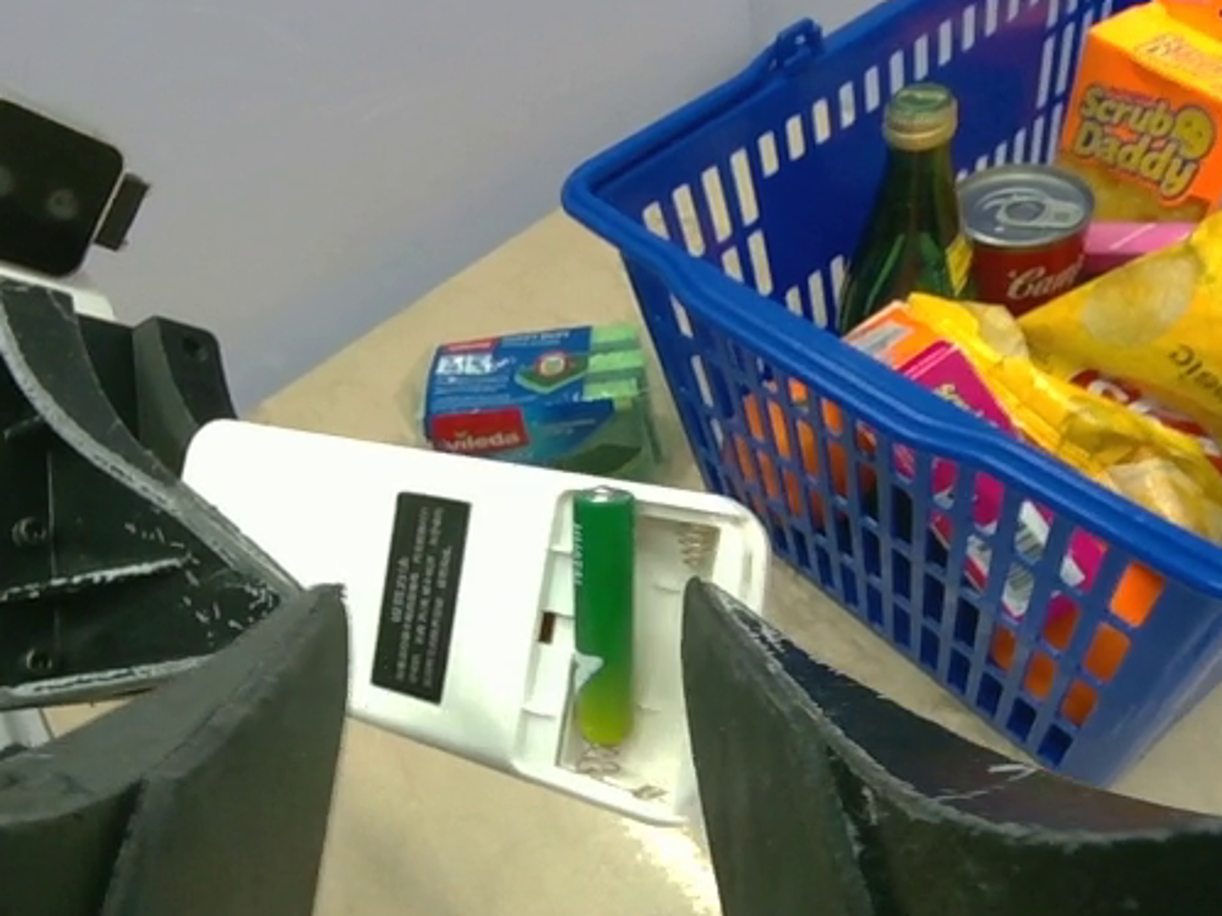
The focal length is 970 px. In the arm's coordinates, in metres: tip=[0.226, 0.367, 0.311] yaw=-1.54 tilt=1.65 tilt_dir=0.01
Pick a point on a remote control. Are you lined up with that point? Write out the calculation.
Remote control: at (505, 650)
Spot straight below the gripper: (538, 659)
Gap right in the picture ≈ -0.006 m
Gap up in the picture ≈ 0.003 m
Picture right, in the arm's axes = (cos(yaw), sin(yaw)) = (cos(-1.54), sin(-1.54)) = (0.031, -1.000)
Picture up, in the arm's axes = (-sin(yaw), cos(yaw)) = (1.000, 0.031)
Move = gap right · picture right + gap up · picture up = -0.006 · (0.031, -1.000) + 0.003 · (1.000, 0.031) = (0.003, 0.006) m
New position = tip + move = (0.226, 0.367) + (0.003, 0.006) = (0.229, 0.373) m
Distance to move = √(0.003² + 0.006²) = 0.007 m
Lined up (within 0.02 m)? 0.007 < 0.02, so yes
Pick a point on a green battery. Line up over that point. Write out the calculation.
Green battery: at (601, 615)
Spot straight below the gripper: (538, 659)
Gap right in the picture ≈ 0.012 m
Gap up in the picture ≈ 0.002 m
Picture right, in the arm's axes = (cos(yaw), sin(yaw)) = (cos(-1.54), sin(-1.54)) = (0.031, -1.000)
Picture up, in the arm's axes = (-sin(yaw), cos(yaw)) = (1.000, 0.031)
Move = gap right · picture right + gap up · picture up = 0.012 · (0.031, -1.000) + 0.002 · (1.000, 0.031) = (0.002, -0.012) m
New position = tip + move = (0.226, 0.367) + (0.002, -0.012) = (0.228, 0.355) m
Distance to move = √(0.002² + (-0.012)²) = 0.012 m
Lined up to begin with (within 0.02 m)? 0.012 < 0.02, so yes
